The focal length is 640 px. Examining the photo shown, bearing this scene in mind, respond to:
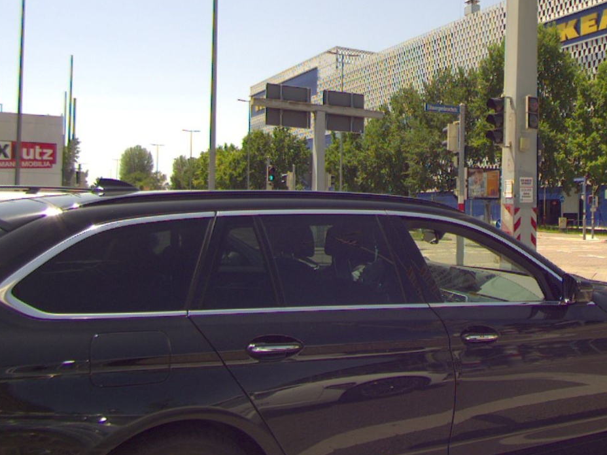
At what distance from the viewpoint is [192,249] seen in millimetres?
2492

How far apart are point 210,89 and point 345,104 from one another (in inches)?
289

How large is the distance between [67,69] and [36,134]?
12.1 m

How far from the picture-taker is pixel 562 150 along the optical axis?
55540 millimetres

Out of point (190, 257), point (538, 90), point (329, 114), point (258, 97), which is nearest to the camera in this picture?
point (190, 257)

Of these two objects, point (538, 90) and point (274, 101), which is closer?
point (274, 101)

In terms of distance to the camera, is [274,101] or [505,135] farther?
[274,101]

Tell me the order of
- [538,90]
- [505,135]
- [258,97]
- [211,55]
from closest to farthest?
[505,135] → [211,55] → [258,97] → [538,90]

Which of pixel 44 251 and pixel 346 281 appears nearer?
pixel 44 251

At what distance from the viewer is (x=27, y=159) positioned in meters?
34.9

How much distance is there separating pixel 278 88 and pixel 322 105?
205 centimetres

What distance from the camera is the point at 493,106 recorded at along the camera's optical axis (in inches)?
433

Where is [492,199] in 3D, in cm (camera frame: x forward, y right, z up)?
(1294, 389, 56)

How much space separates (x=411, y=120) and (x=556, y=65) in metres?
22.2

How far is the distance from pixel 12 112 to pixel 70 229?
35.7 m

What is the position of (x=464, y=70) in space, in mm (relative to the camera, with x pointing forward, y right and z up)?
(74223, 19160, 17875)

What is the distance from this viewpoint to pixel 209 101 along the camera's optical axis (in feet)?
77.0

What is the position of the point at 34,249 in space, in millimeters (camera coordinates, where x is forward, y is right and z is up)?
(2290, -905, -68)

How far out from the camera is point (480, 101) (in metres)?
63.9

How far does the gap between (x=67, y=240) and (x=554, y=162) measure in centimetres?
5762

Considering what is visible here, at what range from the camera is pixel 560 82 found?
58876 millimetres

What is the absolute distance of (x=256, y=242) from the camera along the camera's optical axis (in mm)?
2502

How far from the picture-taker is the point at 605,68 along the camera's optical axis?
52106mm
